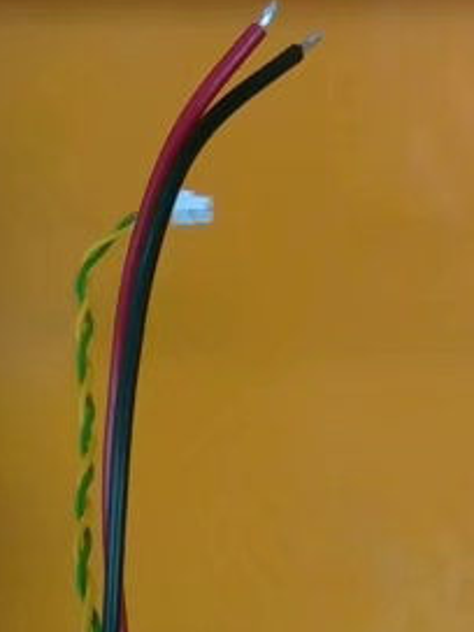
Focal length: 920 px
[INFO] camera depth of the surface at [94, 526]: 9 in.
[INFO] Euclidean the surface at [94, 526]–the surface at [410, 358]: 3 in.
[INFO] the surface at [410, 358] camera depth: 8 in.
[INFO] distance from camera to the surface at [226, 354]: 8 in.
